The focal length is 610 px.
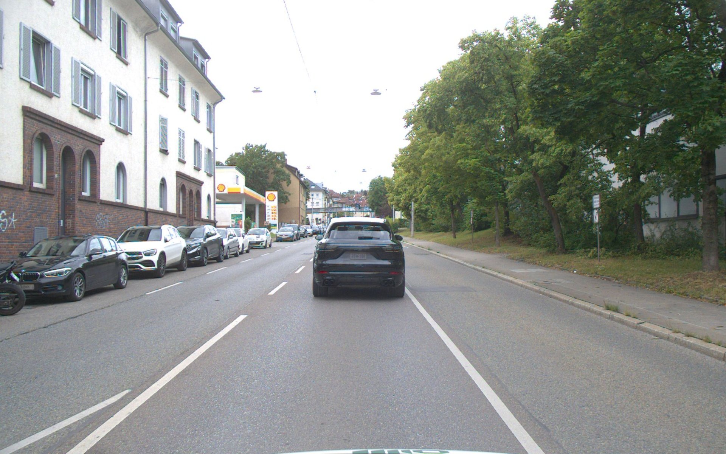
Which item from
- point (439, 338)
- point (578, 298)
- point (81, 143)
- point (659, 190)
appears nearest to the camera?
point (439, 338)

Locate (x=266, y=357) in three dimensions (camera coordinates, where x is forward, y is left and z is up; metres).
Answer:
(7.11, 1.20, -1.49)

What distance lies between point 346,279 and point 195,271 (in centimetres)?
1146

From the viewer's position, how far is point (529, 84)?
13804 millimetres

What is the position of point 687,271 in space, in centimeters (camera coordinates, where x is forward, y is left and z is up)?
(1405, -733, -105)

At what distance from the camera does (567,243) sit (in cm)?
2378

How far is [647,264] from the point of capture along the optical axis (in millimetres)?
17384

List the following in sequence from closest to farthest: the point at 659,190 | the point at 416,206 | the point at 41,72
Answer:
the point at 659,190, the point at 41,72, the point at 416,206

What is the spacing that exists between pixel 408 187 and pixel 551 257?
132 feet

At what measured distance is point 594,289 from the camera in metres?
13.5

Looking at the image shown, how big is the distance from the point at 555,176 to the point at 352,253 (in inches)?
593

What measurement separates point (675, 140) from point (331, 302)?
27.4 feet

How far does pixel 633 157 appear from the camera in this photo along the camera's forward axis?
16126 mm

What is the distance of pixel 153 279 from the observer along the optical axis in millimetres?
19384

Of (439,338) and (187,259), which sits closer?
(439,338)

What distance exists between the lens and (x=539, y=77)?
44.3ft

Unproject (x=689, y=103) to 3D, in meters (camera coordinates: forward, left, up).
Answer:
(11.50, -6.03, 2.15)

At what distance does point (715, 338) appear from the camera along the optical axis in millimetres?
7666

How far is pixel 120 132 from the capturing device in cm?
2727

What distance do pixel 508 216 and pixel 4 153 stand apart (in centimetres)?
2867

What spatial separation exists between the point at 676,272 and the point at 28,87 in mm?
19523

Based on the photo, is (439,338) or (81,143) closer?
(439,338)
